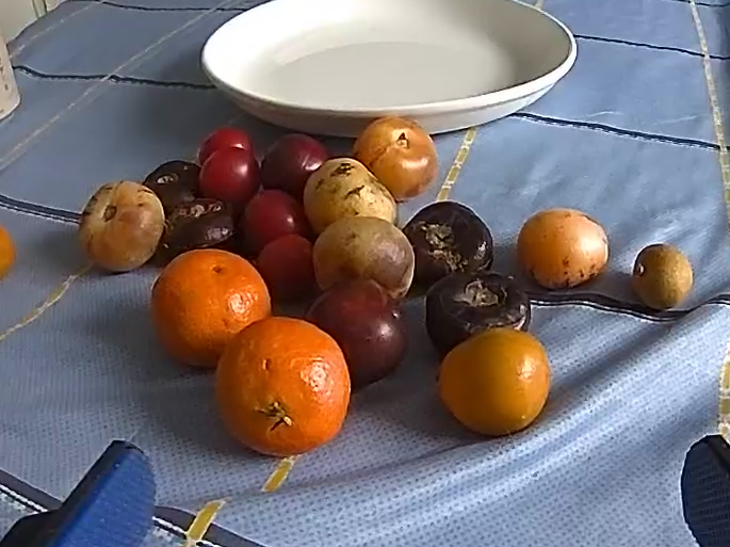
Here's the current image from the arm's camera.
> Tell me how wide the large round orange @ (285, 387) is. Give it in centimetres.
About 4.5 centimetres.
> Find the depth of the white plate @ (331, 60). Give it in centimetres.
About 48.4 centimetres.
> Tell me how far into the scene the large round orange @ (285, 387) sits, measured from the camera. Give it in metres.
About 0.200 metres.
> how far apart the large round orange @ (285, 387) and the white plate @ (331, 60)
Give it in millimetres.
About 344 millimetres.
